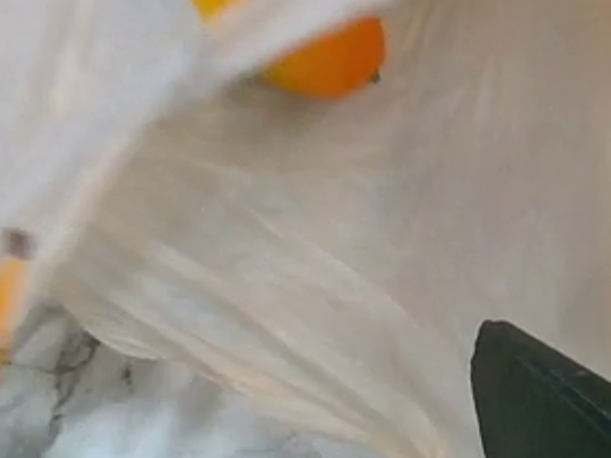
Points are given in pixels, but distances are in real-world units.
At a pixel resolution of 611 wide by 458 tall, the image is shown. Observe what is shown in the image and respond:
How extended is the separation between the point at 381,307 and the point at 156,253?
92mm

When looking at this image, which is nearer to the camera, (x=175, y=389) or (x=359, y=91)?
(x=175, y=389)

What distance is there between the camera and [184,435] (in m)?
0.318

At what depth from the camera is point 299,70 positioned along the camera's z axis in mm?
328

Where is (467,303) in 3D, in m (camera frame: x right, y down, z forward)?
(0.066, 0.030, 0.349)

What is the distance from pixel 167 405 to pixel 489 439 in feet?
0.657

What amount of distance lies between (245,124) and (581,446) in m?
0.268

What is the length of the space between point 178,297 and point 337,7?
0.156 metres

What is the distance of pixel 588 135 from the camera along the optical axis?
0.378 meters

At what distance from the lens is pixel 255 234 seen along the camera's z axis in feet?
1.120

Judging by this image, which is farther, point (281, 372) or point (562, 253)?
point (562, 253)

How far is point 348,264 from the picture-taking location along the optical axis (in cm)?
34.5

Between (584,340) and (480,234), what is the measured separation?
0.060m

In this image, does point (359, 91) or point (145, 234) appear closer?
point (145, 234)

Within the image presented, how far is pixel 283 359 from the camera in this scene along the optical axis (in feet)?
1.087

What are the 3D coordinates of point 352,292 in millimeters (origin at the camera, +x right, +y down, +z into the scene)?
(19, 26, 342)

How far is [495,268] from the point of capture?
355mm

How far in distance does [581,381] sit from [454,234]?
24.5 centimetres

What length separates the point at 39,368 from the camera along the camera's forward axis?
31.4 centimetres

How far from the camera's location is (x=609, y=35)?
39.1cm

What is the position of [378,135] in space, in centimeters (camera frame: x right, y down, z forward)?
(3.1, -4.0, 36.1)
